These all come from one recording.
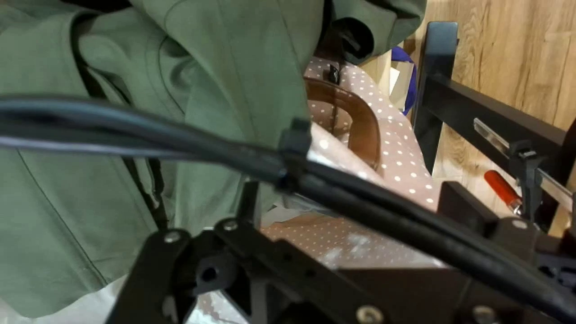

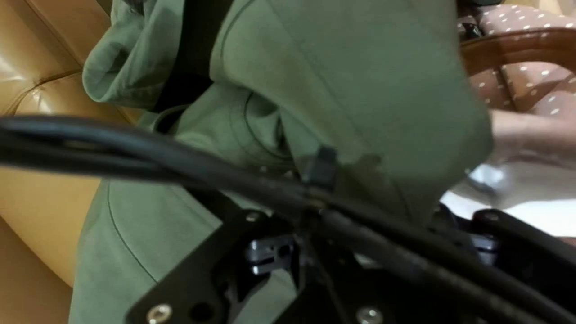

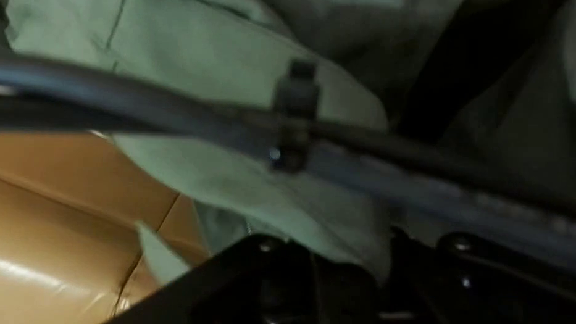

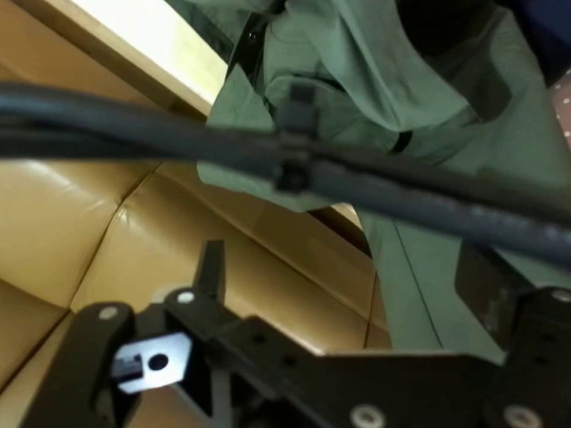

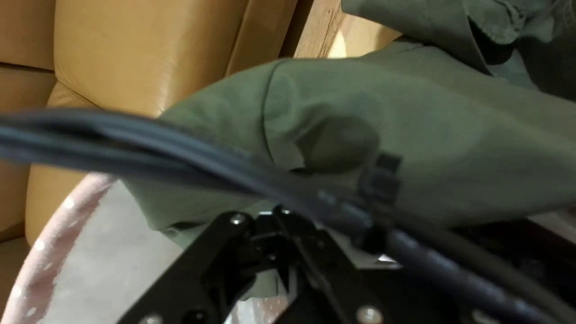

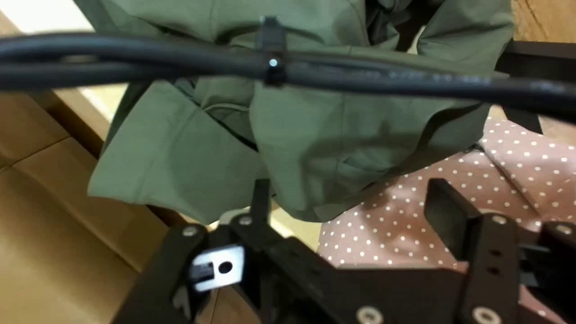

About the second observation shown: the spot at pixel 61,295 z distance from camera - 0.964 metres
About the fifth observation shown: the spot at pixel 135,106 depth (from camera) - 0.746 metres
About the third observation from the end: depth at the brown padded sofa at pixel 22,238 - 0.921 metres
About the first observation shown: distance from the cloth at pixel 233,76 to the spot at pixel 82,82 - 0.097 metres
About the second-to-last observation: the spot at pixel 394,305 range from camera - 0.082 metres
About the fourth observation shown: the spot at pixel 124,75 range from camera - 1.083 metres
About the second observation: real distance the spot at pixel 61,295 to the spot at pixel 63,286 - 0.026 metres
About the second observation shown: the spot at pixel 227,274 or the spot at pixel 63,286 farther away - the spot at pixel 63,286
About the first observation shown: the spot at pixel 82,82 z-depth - 0.200 metres
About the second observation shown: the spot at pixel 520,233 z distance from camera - 0.109 metres
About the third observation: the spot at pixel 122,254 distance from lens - 0.749 metres
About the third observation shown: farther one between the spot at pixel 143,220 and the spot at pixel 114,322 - the spot at pixel 143,220
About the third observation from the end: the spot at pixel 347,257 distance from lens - 1.101 metres
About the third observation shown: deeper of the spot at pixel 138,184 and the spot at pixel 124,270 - the spot at pixel 138,184
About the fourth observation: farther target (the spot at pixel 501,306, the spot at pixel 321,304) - the spot at pixel 321,304
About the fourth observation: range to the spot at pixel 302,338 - 0.899 metres
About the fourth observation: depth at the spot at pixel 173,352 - 0.113 metres
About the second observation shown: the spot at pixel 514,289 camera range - 0.082 metres
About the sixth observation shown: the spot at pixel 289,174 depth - 0.260 metres
